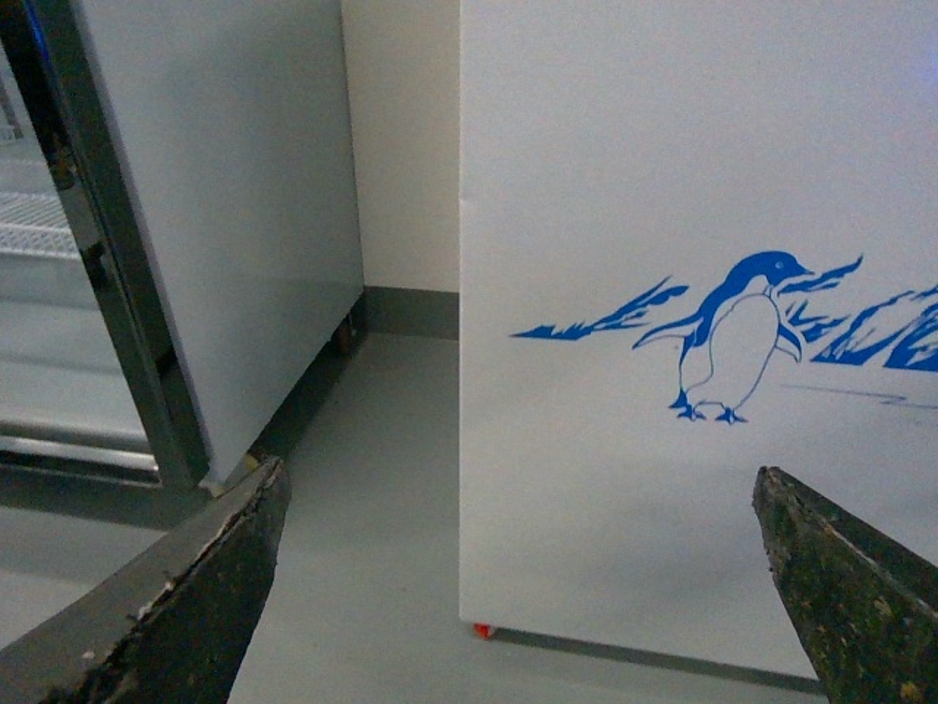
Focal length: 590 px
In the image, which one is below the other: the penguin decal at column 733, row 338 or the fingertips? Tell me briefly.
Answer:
The fingertips appear below the penguin decal at column 733, row 338 in the image.
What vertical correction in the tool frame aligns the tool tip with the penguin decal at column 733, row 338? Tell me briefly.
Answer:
Shift 0.094 meters down.
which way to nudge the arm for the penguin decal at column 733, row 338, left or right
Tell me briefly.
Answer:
Right, no doubt.
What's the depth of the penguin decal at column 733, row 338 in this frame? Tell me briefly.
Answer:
Somewhere near 0.350 meters.
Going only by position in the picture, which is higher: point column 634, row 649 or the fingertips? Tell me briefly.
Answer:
The fingertips are higher in the picture.
